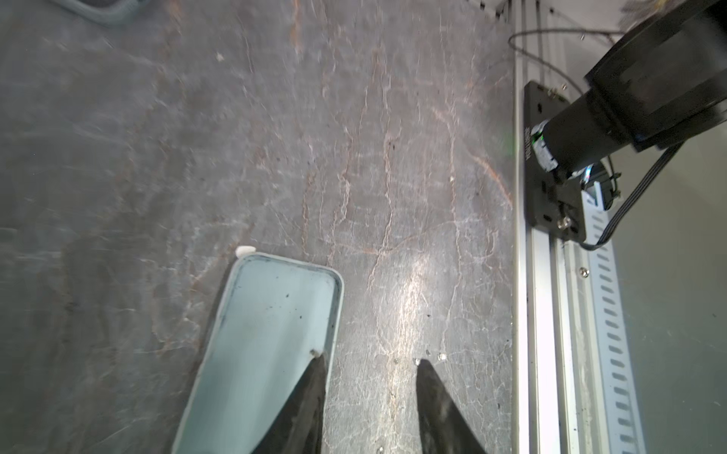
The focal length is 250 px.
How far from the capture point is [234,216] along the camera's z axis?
0.182 metres

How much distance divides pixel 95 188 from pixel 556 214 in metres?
0.383

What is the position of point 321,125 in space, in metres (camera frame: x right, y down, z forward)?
(-0.046, -0.083, 0.228)

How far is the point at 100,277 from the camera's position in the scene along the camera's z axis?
14.9 cm

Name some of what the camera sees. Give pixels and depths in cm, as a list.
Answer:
- light blue phone case (267, 345): 16.3 cm

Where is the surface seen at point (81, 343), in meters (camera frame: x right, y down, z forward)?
(-0.158, 0.061, 0.138)

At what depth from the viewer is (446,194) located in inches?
9.68

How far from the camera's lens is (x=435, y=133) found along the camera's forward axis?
26.8 centimetres

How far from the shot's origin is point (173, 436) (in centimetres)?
13.7

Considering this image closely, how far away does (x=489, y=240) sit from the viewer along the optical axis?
0.244 metres

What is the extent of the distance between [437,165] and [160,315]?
24.1cm

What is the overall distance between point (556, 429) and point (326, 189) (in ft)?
0.843

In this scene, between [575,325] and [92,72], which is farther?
[575,325]

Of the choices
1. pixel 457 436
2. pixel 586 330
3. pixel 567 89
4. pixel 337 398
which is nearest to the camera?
pixel 457 436

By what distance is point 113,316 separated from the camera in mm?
145

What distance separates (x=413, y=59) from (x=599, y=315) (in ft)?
1.047

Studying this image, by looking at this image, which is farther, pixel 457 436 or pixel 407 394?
pixel 407 394

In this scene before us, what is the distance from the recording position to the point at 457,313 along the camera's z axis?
0.688ft
